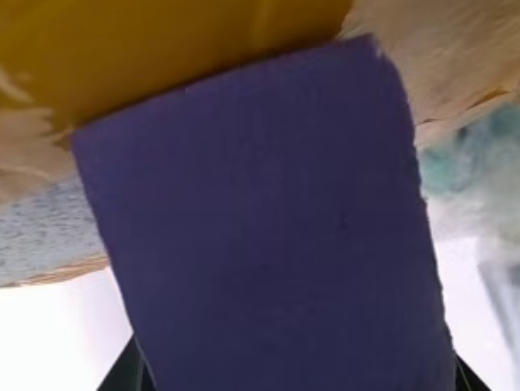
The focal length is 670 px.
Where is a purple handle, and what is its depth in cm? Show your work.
Position in the image: (264, 322)
Edges: (142, 353), (432, 255)
Size in pixels = √((432 − 142)² + (353 − 255)²) = 306 px
Real size ≈ 2.7 cm
Distance = focal length × real size / size in pixels = 670 × 2.7 / 306 = 5.9 cm
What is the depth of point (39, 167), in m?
0.066
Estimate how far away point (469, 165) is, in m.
0.439
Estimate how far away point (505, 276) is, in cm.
48.4
